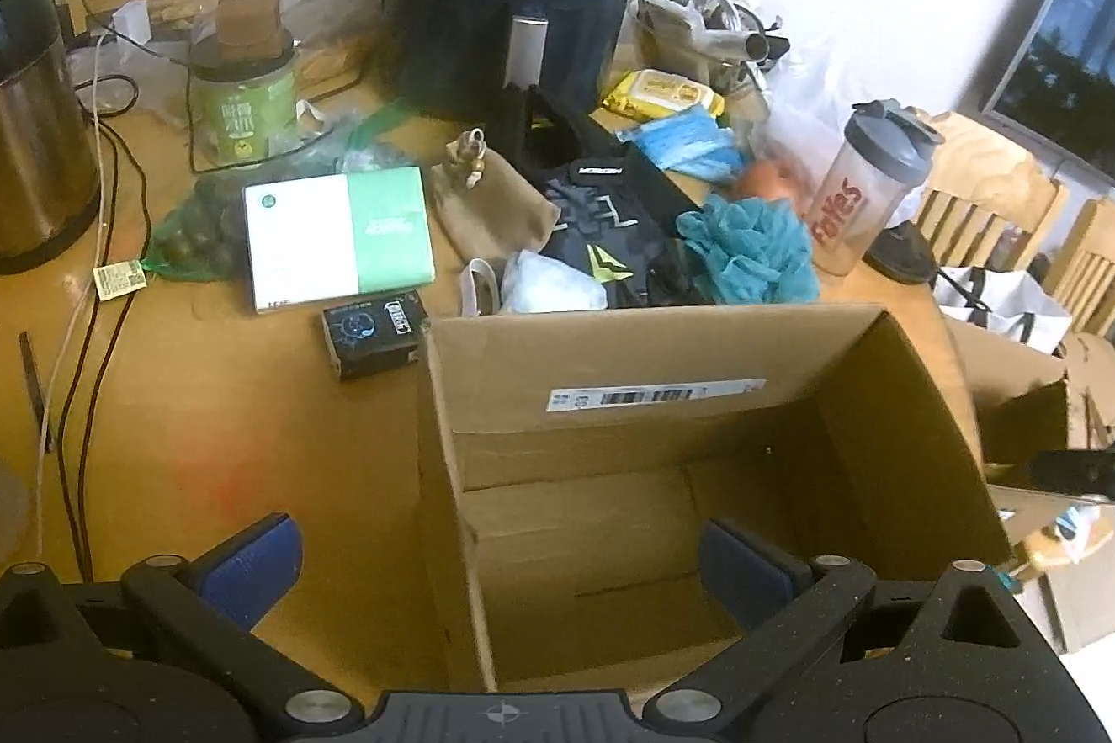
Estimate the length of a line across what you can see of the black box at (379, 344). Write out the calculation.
Actual size ≈ 5.1 cm
Opposite edges: (369, 299), (386, 370)
Size in the image = √((386 − 369)² + (370 − 299)²) = 73 px
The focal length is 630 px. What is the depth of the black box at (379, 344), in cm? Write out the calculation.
Depth = focal length × actual size ÷ size in the image = 630 × 5.1 ÷ 73 = 44.0 cm
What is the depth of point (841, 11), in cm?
84.6
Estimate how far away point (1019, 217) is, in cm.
69.3
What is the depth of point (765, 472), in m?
0.404
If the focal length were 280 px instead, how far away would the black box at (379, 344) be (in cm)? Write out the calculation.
Depth = focal length × actual size ÷ size in the image = 280 × 5.1 ÷ 73 = 19.6 cm
